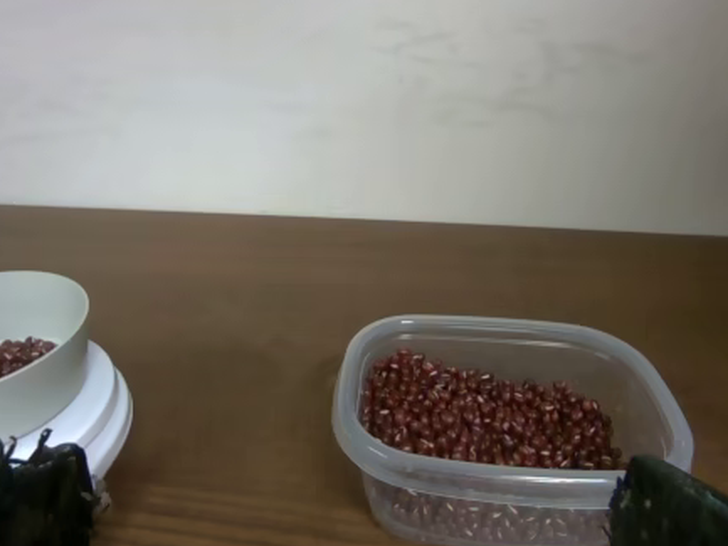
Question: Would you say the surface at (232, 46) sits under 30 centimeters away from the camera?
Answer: no

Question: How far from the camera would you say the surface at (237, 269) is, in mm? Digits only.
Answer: 524

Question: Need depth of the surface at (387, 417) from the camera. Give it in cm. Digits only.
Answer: 27.6

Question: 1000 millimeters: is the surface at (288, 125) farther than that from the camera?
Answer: no

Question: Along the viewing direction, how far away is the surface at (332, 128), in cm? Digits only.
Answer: 58.8

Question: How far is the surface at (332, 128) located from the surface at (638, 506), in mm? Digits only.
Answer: 541

